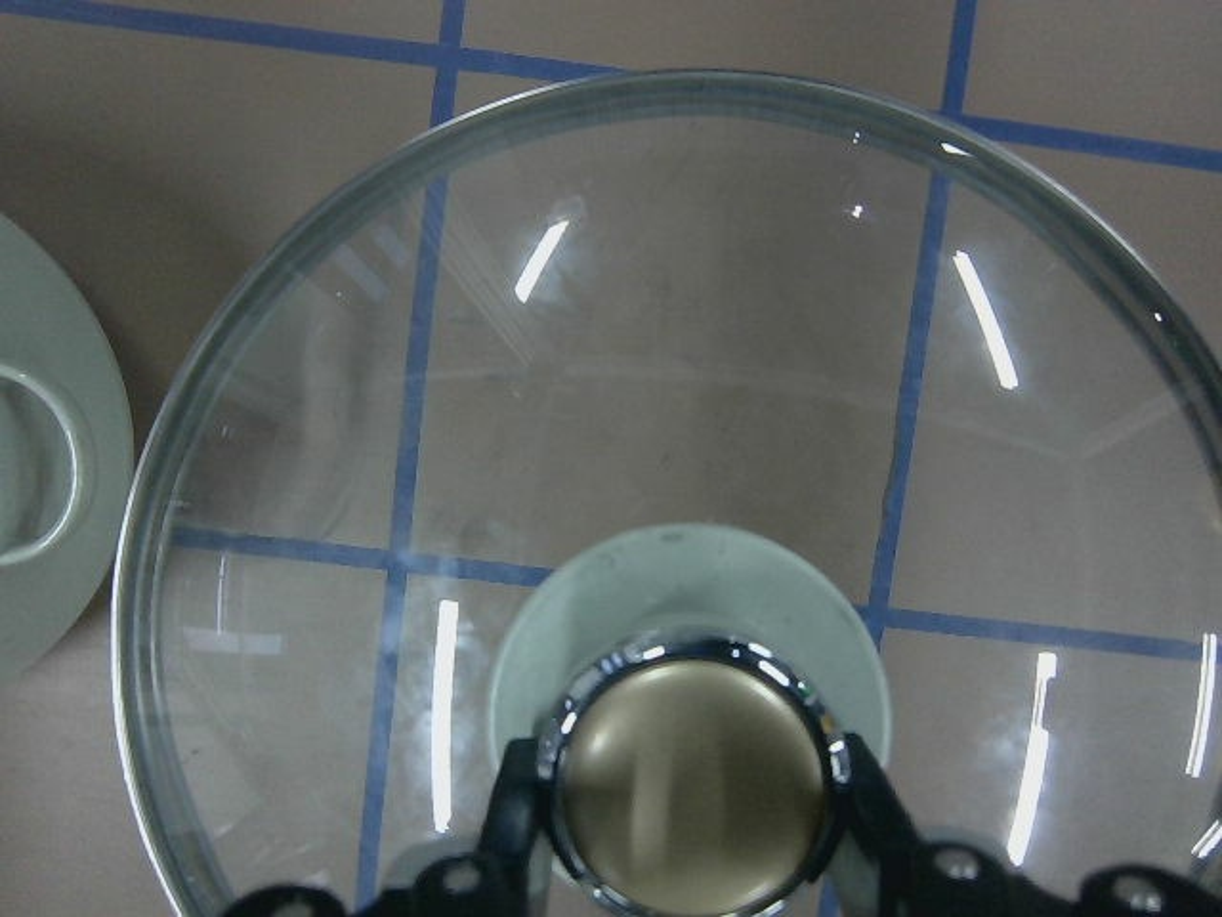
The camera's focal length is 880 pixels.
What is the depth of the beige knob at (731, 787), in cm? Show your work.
Physical span ~ 4.1 cm
Edge pixels: (562, 787), (823, 787)
Span in the image = 823 - 562 = 261 px
Distance from the camera = focal length * physical span / span in the image = 880 * 4.1 / 261 = 13.8 cm
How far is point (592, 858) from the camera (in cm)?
13.8
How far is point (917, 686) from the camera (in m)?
0.443
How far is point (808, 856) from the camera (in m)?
0.136
